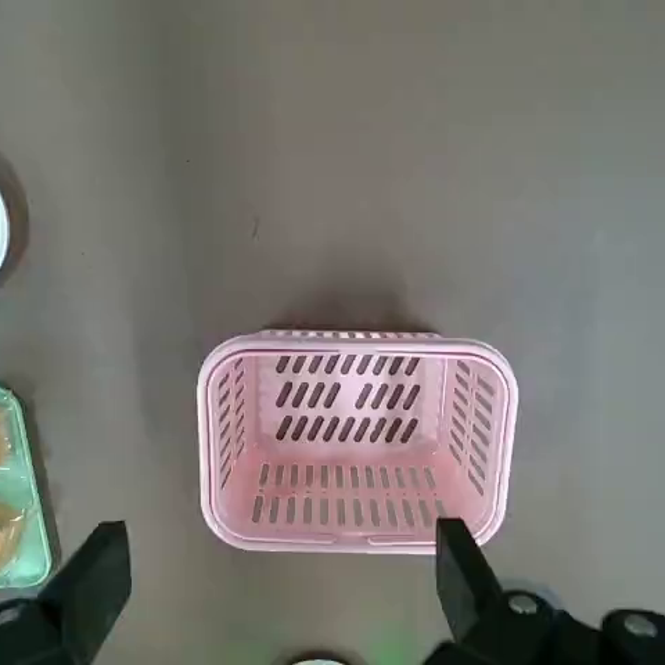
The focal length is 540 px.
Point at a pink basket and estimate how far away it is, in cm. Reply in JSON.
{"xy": [344, 439], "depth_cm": 63.0}
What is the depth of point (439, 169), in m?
0.558
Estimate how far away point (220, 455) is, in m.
0.505
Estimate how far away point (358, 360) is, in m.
0.608
